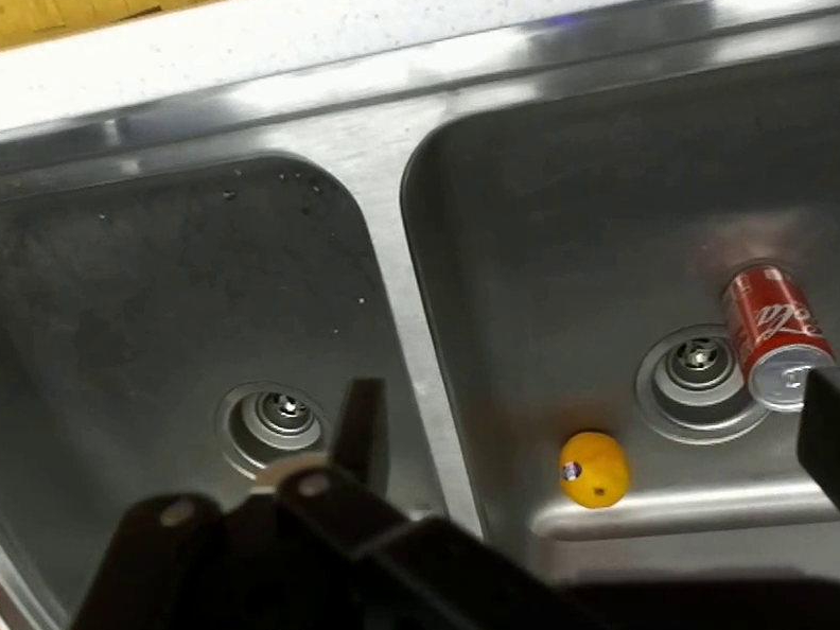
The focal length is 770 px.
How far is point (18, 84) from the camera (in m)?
0.42
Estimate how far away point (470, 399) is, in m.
0.55
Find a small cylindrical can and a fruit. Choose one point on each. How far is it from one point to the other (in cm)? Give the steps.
Small cylindrical can: pixel (779, 340), depth ~ 49.3 cm
Fruit: pixel (595, 473), depth ~ 61.6 cm
Offset across the image ~ 14.4 cm
Depth offset = 61.6 - 49.3 = 12.3 cm
Distance = sqrt(offset across the image**2 + depth offset**2) = sqrt(14.4**2 + 12.3**2) = 18.9 cm
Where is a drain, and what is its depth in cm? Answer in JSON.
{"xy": [699, 406], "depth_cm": 66.5}
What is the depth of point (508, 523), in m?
0.64
